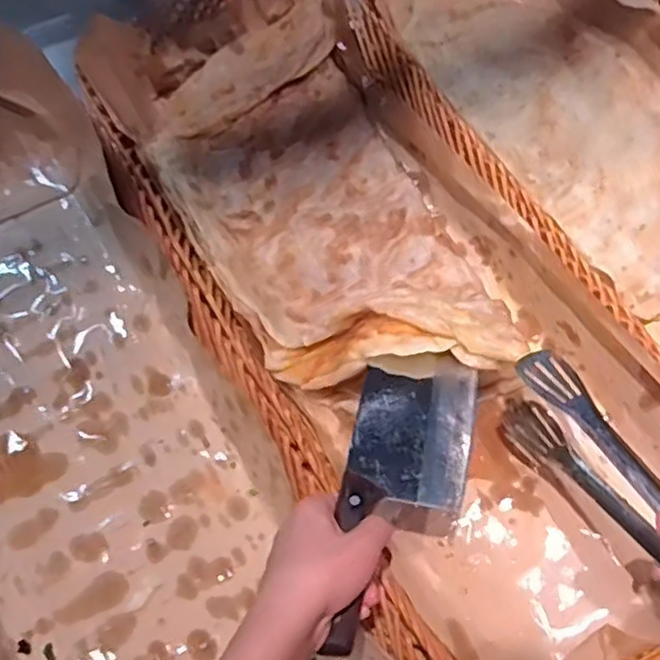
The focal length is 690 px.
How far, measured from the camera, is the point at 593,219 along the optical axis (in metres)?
0.723

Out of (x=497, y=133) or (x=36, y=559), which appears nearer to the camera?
(x=36, y=559)

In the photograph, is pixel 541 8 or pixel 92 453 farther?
pixel 541 8

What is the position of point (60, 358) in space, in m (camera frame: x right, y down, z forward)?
(-0.250, 0.031, 0.682)

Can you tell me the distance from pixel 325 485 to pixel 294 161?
1.233 feet

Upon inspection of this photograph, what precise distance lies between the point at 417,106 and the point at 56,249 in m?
0.395

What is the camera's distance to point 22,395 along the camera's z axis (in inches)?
26.15

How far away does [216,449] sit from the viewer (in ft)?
2.069

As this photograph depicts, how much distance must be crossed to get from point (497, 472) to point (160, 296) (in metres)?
0.362

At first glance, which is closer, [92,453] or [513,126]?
[92,453]

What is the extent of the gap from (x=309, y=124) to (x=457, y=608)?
0.532 meters

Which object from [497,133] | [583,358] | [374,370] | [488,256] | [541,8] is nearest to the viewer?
[374,370]

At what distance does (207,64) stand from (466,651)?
66.5 cm

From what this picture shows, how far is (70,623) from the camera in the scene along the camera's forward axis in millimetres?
571

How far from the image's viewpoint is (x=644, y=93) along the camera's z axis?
2.660 ft

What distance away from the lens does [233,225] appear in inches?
28.19

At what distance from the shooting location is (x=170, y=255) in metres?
0.645

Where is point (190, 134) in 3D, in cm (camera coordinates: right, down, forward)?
(-14.1, -19.9, 77.1)

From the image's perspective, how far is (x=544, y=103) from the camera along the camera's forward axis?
80.8cm

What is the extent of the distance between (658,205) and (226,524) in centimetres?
55.9

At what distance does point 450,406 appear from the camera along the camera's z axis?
20.99 inches

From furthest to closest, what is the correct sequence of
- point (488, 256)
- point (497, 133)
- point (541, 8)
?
point (541, 8)
point (497, 133)
point (488, 256)

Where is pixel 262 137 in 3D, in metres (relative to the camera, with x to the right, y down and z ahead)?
(-0.068, -0.201, 0.781)
